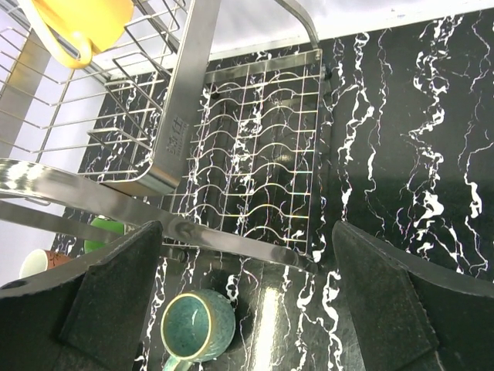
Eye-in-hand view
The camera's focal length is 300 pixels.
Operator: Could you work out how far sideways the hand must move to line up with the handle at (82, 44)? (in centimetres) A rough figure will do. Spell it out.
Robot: Sixteen centimetres left
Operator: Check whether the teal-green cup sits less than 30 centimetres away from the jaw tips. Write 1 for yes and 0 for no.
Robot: 0
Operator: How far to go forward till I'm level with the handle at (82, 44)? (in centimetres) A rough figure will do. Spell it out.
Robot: Twenty-two centimetres
